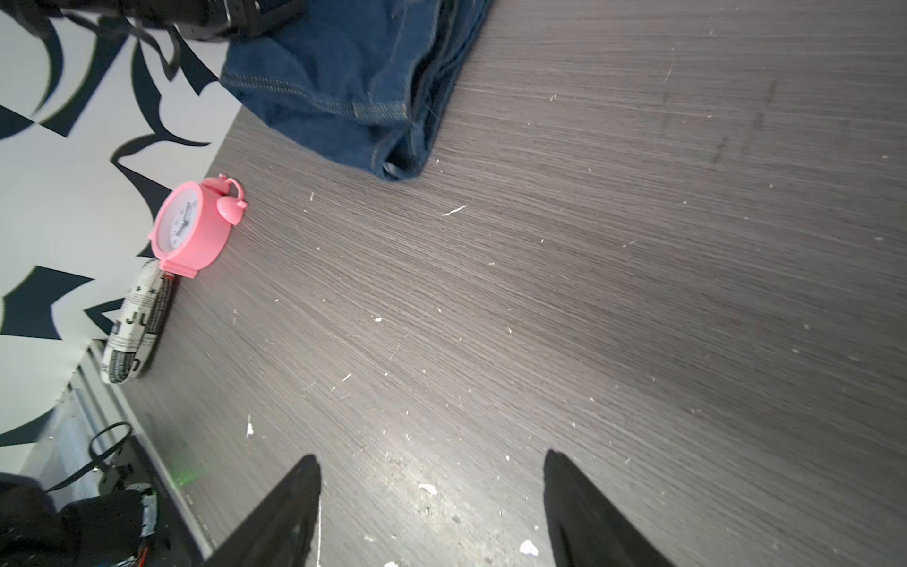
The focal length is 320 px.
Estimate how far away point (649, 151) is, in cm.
23.2
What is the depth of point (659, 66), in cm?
24.4
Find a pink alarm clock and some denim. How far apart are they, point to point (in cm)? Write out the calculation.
Pink alarm clock: pixel (200, 211), depth ~ 39.4 cm
Denim: pixel (347, 79), depth ~ 31.7 cm
Difference in the image plane ~ 23.0 cm
Depth difference = 39.4 - 31.7 = 7.7 cm
Total distance = sqrt(difference in the image plane**2 + depth difference**2) = sqrt(23.0**2 + 7.7**2) = 24.3 cm
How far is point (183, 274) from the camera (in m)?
0.420
